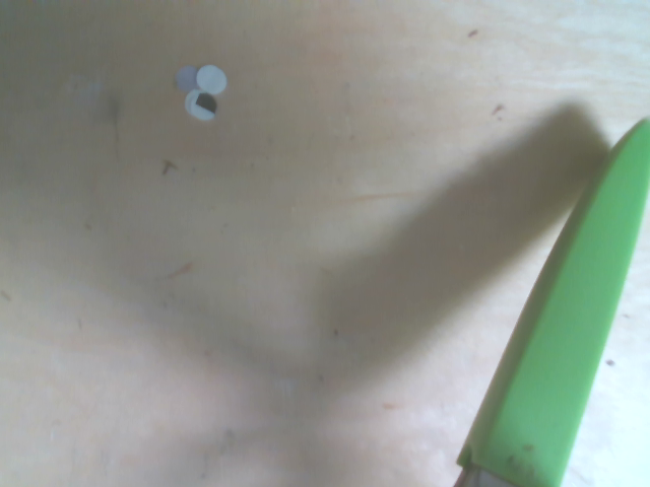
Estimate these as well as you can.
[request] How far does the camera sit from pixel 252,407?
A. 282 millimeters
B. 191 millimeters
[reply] B
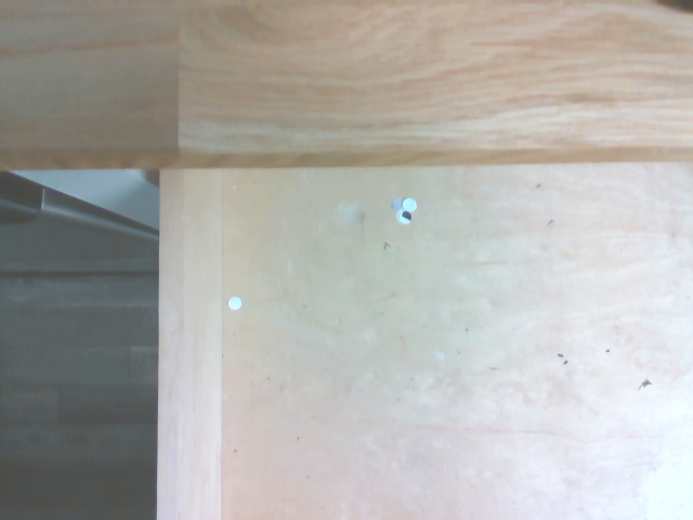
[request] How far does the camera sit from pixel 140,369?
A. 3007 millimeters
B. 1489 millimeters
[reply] B
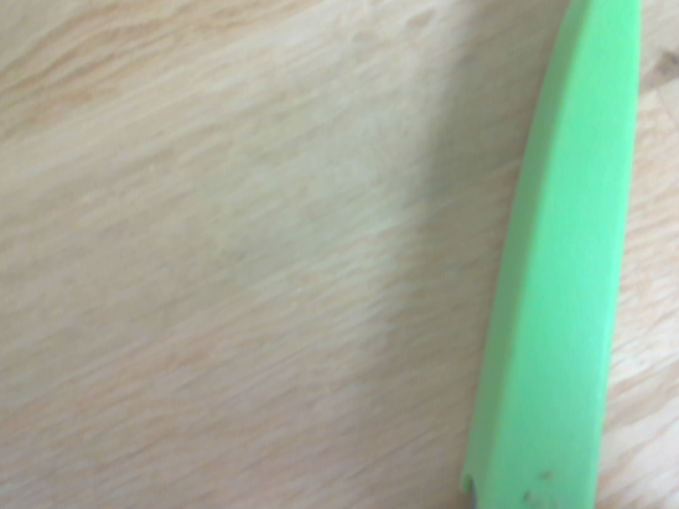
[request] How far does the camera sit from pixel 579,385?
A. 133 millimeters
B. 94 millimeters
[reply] A
